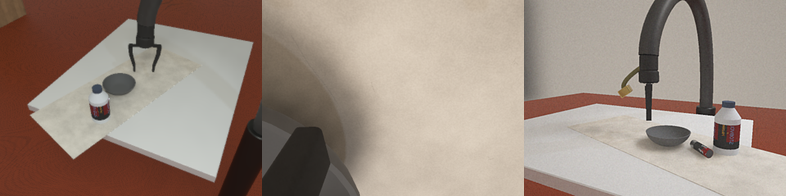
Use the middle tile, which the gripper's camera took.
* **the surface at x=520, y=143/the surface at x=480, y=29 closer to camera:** The surface at x=480, y=29
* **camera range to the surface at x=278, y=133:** 116 millimeters
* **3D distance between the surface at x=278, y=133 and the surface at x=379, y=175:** 70 millimeters
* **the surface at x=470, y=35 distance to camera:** 120 millimeters
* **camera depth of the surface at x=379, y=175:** 171 millimeters
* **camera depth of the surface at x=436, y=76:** 132 millimeters
